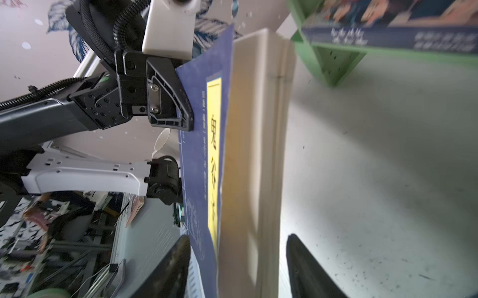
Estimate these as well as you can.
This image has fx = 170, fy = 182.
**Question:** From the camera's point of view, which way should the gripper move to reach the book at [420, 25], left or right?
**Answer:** Right

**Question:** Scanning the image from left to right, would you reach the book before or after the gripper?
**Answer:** After

